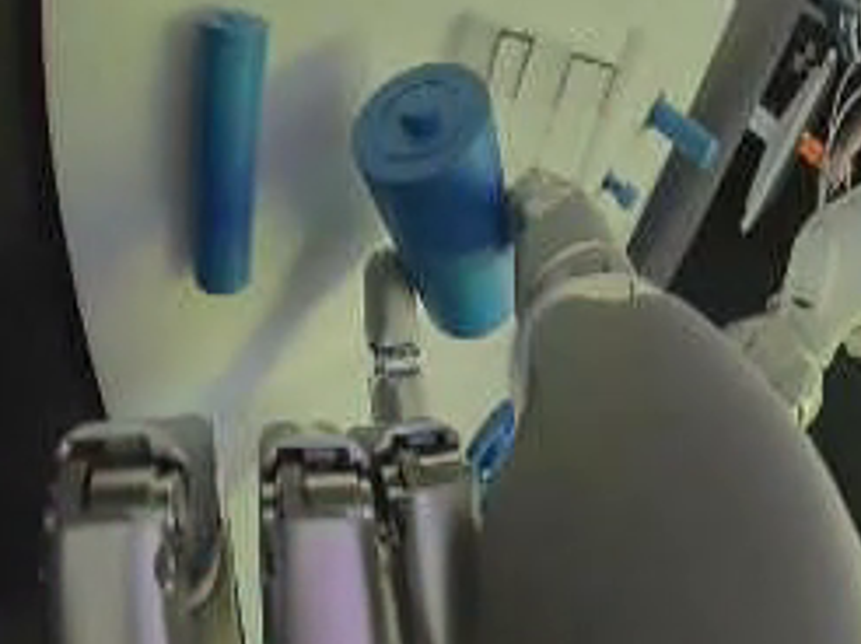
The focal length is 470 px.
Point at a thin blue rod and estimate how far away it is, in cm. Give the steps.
Position in the image: (232, 152)
Opposite edges: (212, 292), (234, 13)
Size in the image = √((234 − 212)² + (292 − 13)²) = 280 px
Actual size ≈ 5.0 cm
Distance = focal length × actual size ÷ size in the image = 470 × 5.0 ÷ 280 = 8.4 cm
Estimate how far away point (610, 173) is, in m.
0.266
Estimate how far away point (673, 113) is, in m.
0.255
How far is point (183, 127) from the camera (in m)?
0.086
